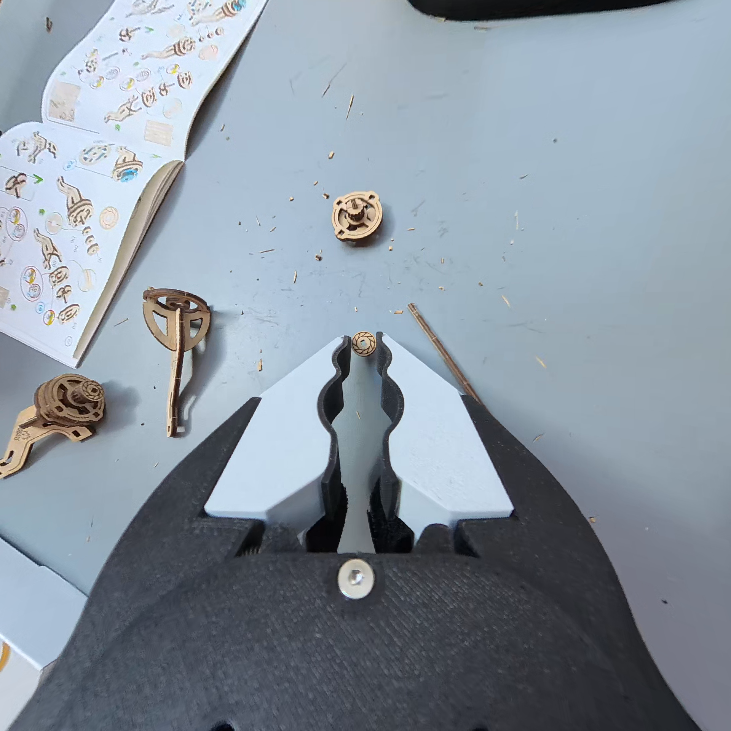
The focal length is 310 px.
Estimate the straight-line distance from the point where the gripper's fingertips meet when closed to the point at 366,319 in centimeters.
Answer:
1.8

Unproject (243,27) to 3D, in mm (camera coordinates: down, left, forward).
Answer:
(-242, 88, 220)

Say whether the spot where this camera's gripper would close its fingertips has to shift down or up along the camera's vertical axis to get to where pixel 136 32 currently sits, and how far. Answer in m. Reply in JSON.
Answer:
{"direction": "up", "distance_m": 0.242}

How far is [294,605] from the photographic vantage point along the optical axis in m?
0.047

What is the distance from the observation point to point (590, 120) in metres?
0.166

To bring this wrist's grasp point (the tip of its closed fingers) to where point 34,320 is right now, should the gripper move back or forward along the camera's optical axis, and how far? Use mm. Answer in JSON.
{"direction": "forward", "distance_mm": 50}

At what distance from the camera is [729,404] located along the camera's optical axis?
13.2 centimetres

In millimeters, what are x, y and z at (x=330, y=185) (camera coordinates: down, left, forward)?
(-110, 21, 187)

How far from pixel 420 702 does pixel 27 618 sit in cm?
20.7

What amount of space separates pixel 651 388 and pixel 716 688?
11.4 centimetres

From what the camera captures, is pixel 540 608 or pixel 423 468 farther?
pixel 423 468

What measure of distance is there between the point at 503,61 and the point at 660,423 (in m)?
0.216

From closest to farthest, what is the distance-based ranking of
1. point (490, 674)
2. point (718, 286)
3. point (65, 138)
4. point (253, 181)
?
point (490, 674), point (718, 286), point (253, 181), point (65, 138)

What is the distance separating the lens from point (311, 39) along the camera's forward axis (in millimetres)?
210

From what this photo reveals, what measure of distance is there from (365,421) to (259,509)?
96 mm

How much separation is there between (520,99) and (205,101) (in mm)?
210

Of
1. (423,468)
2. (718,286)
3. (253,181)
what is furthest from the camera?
(253,181)

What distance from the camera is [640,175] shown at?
156 millimetres

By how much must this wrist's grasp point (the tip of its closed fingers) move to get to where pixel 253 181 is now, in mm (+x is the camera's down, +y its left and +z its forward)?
(-104, 71, 44)

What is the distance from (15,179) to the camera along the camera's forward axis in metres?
0.213

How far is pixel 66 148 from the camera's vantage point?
21.3 centimetres

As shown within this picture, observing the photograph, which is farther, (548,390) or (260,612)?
(548,390)

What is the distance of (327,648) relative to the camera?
43 mm

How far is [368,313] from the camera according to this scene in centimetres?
16.8

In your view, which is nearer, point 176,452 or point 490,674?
point 490,674

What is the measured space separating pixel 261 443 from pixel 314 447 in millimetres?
14

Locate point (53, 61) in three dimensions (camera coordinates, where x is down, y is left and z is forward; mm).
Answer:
(-251, 258, 253)
